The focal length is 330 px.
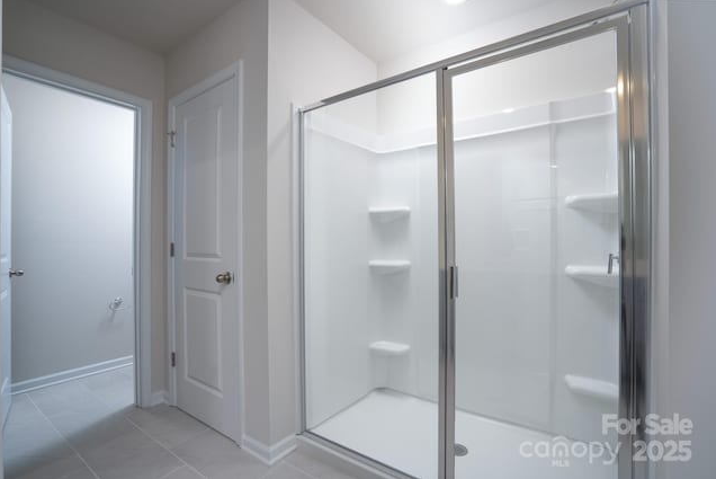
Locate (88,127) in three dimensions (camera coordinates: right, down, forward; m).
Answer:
(-2.38, -0.98, 2.88)

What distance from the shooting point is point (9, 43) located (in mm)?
1727

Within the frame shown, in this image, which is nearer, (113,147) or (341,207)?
(341,207)

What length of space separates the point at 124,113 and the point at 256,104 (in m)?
2.20

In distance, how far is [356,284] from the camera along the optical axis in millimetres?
2215

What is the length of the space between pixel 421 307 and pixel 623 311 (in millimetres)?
1213

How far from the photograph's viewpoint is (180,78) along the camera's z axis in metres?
2.19

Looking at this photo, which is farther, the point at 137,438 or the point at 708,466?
the point at 137,438

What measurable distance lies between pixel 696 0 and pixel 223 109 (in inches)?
79.9

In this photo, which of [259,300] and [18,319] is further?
[18,319]

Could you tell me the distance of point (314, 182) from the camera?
1.94 metres

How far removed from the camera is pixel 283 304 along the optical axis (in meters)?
1.76

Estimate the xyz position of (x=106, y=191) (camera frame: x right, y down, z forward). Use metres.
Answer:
(-2.30, -0.44, 2.99)

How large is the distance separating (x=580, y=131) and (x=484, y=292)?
975 millimetres

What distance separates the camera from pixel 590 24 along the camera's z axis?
1.14 meters

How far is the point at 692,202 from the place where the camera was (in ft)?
3.16

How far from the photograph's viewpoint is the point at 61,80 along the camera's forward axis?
1.88 metres

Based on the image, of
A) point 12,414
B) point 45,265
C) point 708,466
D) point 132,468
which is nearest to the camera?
point 708,466

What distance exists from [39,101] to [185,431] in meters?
2.80

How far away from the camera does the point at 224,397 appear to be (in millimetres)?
1899

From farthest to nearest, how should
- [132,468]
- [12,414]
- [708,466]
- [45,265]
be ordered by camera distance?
1. [45,265]
2. [12,414]
3. [132,468]
4. [708,466]

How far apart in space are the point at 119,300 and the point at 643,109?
12.7ft

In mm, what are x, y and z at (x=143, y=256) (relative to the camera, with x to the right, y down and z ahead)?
(-1454, 115, 2215)
